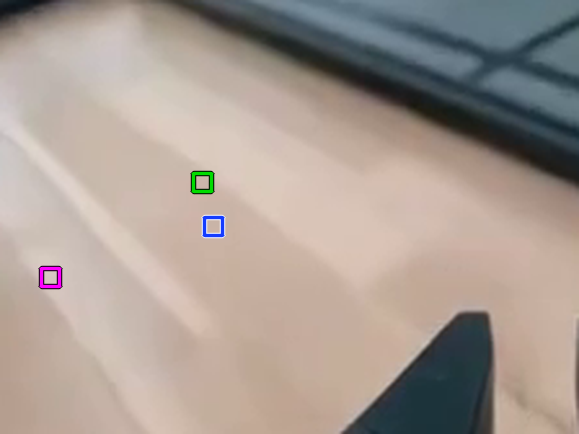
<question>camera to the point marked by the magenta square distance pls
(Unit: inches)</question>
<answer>15.4 inches</answer>
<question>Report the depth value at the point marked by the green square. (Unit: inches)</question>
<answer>16.9 inches</answer>
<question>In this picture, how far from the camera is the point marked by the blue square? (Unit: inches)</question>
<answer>15.4 inches</answer>
